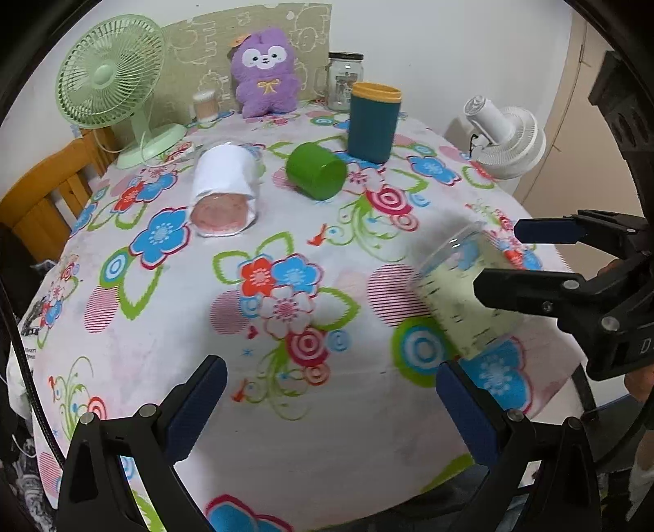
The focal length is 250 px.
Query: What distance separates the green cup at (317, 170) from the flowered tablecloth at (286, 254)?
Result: 8.7 centimetres
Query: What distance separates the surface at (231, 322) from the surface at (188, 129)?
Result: 50.3 centimetres
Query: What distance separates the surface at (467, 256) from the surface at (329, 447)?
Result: 14.4 centimetres
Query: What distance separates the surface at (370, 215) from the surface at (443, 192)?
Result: 11.9 centimetres
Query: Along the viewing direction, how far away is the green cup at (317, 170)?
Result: 22.3 centimetres
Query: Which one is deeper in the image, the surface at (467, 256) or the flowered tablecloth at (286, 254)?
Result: the flowered tablecloth at (286, 254)
